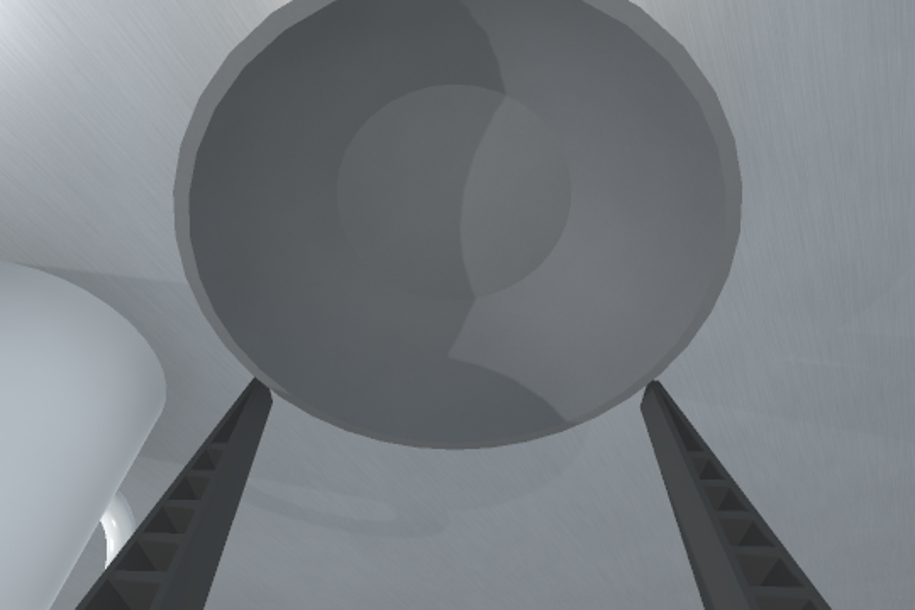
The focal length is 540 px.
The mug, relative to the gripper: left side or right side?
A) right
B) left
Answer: B
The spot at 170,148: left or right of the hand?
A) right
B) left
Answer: B
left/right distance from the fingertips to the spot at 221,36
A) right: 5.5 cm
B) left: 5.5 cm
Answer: B
